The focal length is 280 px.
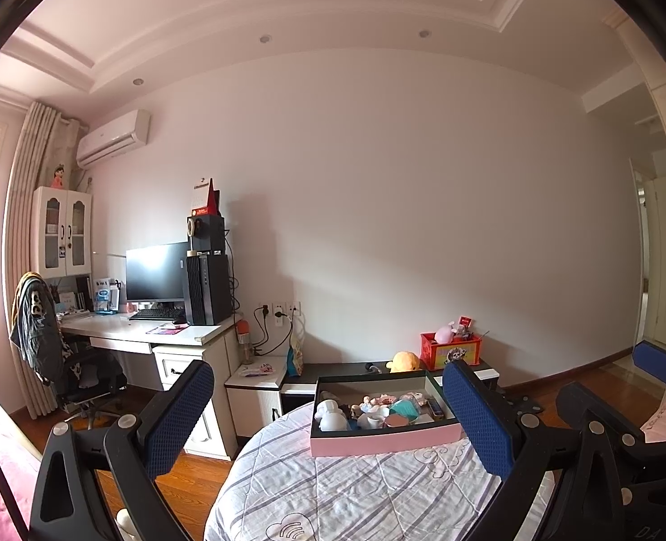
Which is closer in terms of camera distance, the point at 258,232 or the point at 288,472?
the point at 288,472

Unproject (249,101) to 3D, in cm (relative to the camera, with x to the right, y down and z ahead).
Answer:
(-56.1, -115.8, 157.2)

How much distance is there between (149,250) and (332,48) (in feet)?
6.187

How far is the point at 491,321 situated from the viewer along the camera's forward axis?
5.123ft

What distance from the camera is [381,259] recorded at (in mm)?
1575

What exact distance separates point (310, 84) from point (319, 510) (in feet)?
6.725

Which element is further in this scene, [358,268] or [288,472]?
[358,268]

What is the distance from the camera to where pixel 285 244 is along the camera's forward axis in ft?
5.210

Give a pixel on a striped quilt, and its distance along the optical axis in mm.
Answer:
[355,503], 287 mm

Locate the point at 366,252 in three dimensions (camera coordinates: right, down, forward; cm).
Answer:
(19.3, -10.6, 157.7)

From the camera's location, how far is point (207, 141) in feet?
5.210

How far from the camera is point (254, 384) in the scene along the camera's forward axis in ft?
4.091

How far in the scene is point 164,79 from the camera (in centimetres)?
148.2

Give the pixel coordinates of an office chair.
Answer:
(76, 372)

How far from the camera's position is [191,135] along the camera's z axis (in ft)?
5.216

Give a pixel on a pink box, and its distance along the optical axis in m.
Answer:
(384, 443), 0.404 m

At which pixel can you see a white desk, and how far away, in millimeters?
(152, 340), 1092 millimeters

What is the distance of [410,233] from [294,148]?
0.866 m

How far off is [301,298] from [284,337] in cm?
25.5

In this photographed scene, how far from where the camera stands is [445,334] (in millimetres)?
1421

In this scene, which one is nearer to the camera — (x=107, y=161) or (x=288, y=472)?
(x=288, y=472)
